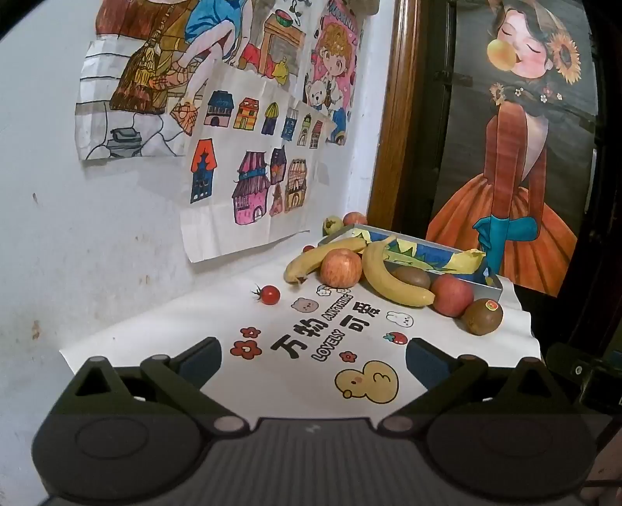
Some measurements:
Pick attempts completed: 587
1. What's the distance between the white printed cloth @ (186, 319) and the point at (283, 162)? Round it.
0.31 metres
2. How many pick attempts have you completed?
I have completed 587 pick attempts.
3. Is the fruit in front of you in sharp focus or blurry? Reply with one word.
Sharp
4. How far into the scene is the white printed cloth @ (186, 319), counting from the camera? Round it.
0.31 metres
5. Tell me the distance from the camera to the point at (235, 328). Round it.
0.31 metres
6. Estimate, in the real 3D scene, the distance from the point at (257, 71) to the point at (497, 270). Round it.
0.98 metres
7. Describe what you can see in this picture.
Beyond the dark gripper, bananas, apples, kiwis and a small tomato lie in and around a tray on a white sheet with printed cartoons and lettering, with colourful drawings on the wall and a picture of a woman in an orange dress to the right.
